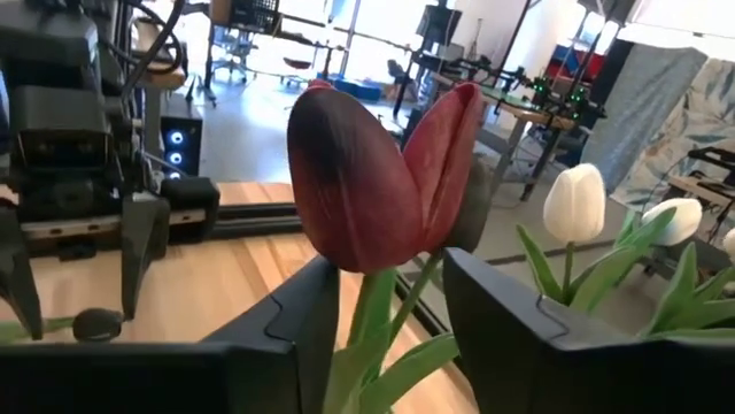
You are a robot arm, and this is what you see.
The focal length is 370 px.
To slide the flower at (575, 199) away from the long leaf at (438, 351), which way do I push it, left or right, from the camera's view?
right
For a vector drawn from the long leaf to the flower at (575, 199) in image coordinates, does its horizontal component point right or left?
right
